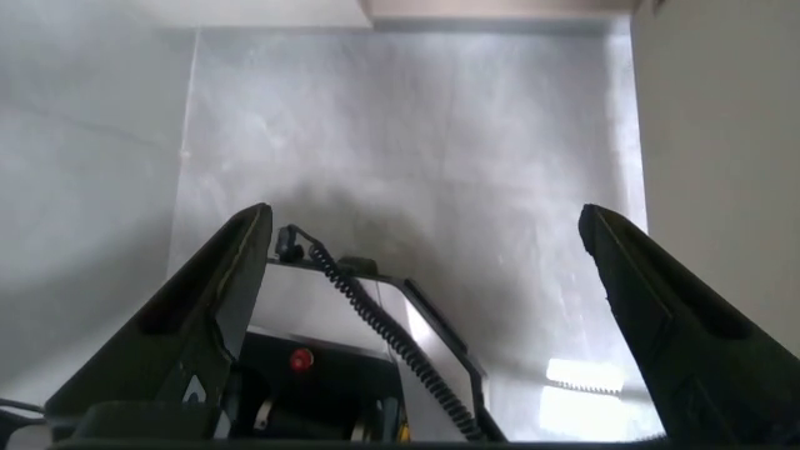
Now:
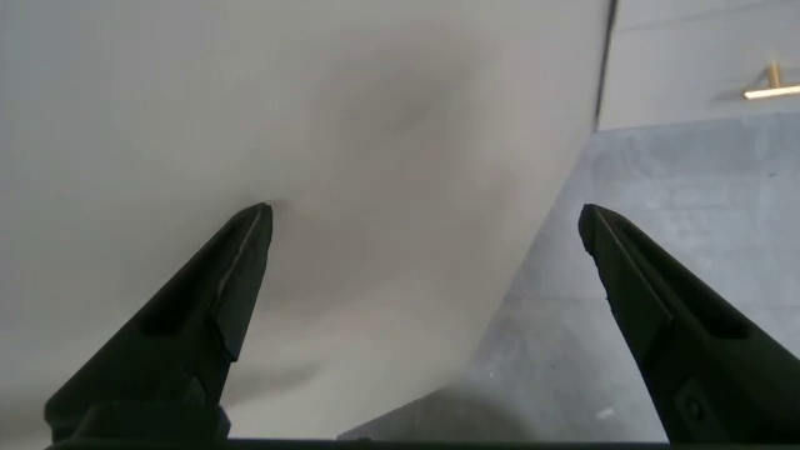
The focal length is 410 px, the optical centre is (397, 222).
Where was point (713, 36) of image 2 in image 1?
out of view
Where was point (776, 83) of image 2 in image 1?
out of view
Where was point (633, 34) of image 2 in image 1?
out of view
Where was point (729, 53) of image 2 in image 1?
out of view
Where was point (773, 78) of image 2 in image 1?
out of view
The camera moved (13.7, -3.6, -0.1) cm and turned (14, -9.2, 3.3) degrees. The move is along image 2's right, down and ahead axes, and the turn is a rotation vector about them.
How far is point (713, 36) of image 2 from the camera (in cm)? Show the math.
Match in image 1: out of view, so can't triangulate
Depth by eye: about 35.8 cm
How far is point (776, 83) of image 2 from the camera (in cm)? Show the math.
Match in image 1: out of view, so can't triangulate
Depth by eye: about 41.3 cm
